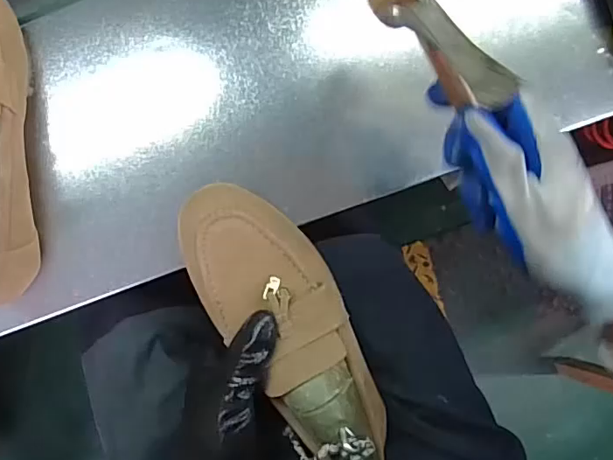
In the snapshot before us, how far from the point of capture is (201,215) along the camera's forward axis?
0.345m

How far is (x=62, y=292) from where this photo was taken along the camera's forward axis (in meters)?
0.362

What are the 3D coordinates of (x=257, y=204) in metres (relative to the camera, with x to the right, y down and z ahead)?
(-0.032, -0.017, 0.358)

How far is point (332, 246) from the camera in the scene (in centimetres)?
43.4

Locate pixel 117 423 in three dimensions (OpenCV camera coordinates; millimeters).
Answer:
(-152, 159, 402)

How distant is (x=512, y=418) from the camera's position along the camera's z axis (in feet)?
3.654

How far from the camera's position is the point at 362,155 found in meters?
0.393

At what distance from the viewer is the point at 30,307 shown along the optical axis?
0.359 metres

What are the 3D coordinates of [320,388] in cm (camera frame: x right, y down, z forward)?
(1.1, 10.1, 33.6)

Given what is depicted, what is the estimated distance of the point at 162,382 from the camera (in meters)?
0.402

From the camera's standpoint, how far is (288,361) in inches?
13.25

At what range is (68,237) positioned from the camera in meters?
0.361
